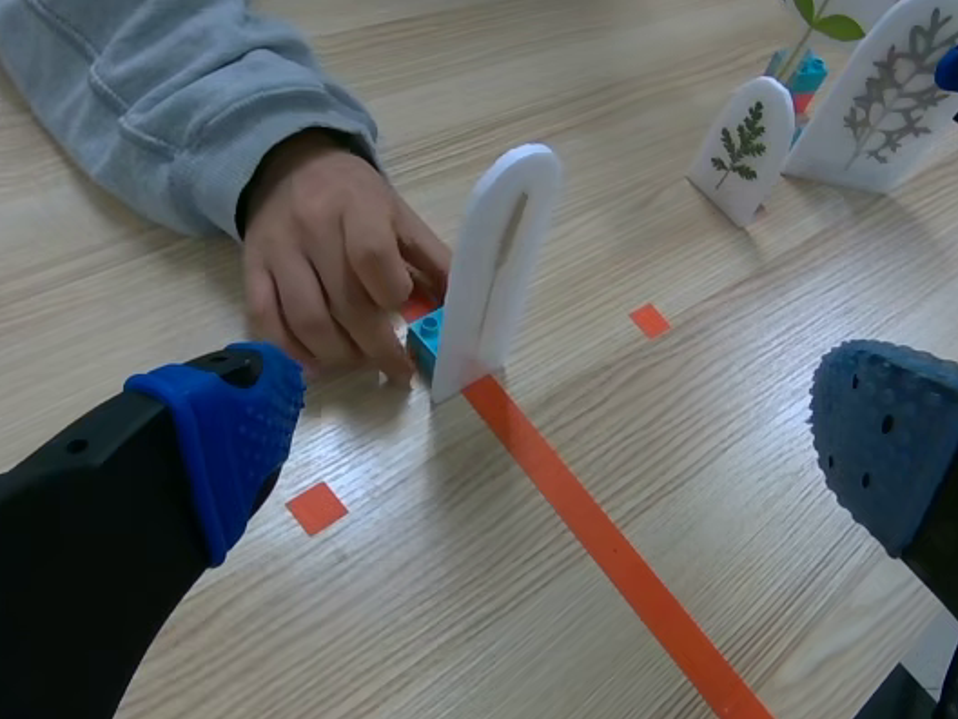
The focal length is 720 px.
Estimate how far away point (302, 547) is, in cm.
30.6
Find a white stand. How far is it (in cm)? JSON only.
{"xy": [739, 158], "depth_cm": 46.4}
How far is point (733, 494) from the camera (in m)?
0.364
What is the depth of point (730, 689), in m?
0.306
